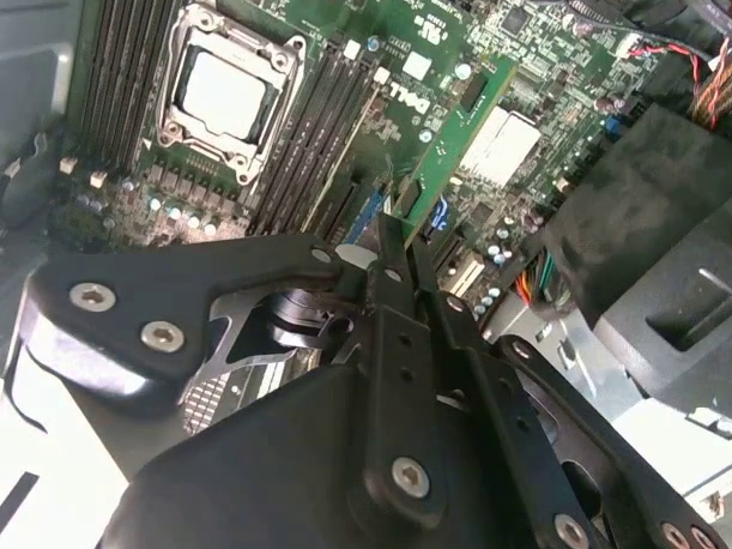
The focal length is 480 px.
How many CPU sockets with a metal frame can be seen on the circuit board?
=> Just one
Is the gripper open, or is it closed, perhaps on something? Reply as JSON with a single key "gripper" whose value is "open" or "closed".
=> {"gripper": "closed"}
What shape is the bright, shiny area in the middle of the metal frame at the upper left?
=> It is roughly square, with slightly rounded corners.
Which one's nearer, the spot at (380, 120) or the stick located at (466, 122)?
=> the stick located at (466, 122)
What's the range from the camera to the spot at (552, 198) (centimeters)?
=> 31.0 centimeters
